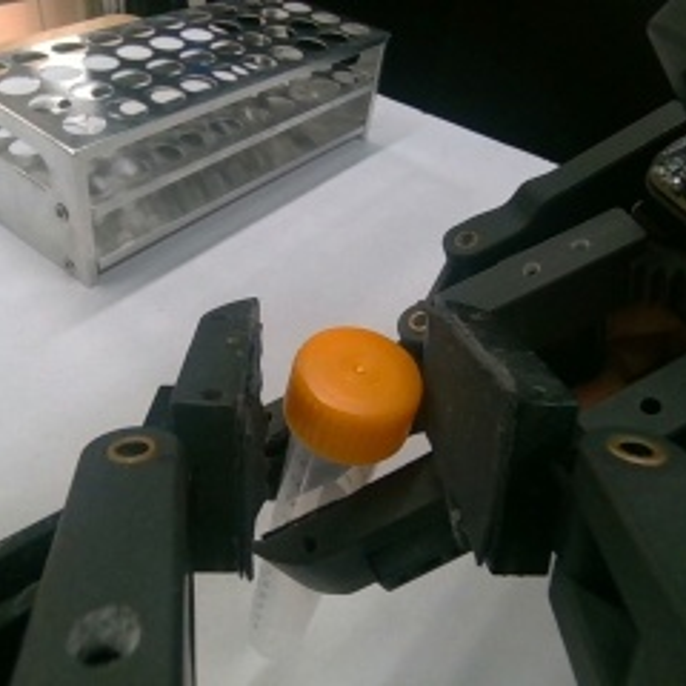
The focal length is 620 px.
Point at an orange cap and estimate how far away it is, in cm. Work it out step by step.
Pixel: (353, 393)
Endpoints: (331, 460), (373, 332)
Size in the image = √((373 - 331)² + (460 - 332)²) = 135 px
Physical size ≈ 2.2 cm
Depth = focal length · physical size / size in the image = 620 · 2.2 / 135 = 10.1 cm
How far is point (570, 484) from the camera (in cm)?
7.0
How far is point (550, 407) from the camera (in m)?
0.070
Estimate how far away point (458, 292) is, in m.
0.132
